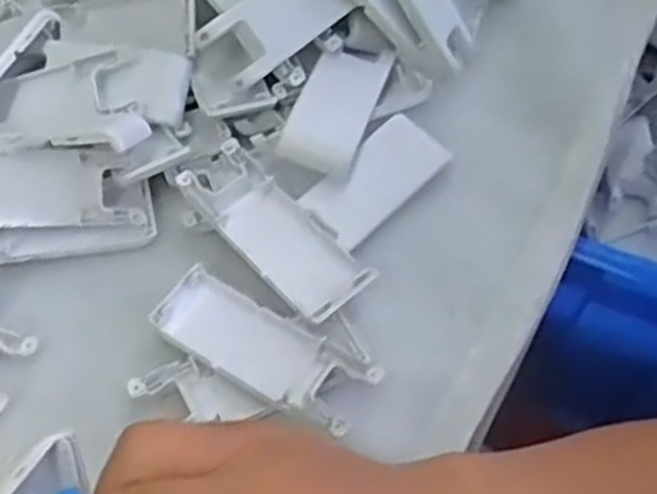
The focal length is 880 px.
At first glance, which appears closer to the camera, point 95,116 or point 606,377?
point 95,116

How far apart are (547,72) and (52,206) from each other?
29.5cm

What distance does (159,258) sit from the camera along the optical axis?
1.418ft

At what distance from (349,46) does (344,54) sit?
1.3 centimetres

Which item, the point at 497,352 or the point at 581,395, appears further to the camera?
the point at 581,395

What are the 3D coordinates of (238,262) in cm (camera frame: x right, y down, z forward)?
(-4.5, 0.8, 43.2)

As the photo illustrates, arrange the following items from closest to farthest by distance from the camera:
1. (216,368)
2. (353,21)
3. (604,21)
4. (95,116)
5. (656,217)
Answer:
(216,368) → (95,116) → (353,21) → (604,21) → (656,217)

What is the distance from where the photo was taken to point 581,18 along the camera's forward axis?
561mm

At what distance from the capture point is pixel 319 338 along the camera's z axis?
407mm

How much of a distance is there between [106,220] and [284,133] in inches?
3.98

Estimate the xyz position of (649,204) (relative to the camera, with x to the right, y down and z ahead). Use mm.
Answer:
(227, -31, 641)

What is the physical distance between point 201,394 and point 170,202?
10.8 cm

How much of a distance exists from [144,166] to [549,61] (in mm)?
254

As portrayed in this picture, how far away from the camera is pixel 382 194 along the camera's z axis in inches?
17.66

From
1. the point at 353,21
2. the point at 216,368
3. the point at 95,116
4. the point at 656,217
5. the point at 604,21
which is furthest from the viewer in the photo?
the point at 656,217

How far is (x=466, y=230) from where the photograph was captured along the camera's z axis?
0.461 metres

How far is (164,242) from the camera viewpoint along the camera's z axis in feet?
1.440

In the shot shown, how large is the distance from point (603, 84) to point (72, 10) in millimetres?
314

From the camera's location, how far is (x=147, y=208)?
1.462 feet

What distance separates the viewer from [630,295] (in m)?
0.547

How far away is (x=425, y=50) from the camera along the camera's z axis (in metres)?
0.492

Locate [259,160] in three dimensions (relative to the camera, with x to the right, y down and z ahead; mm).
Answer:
(-35, -44, 449)
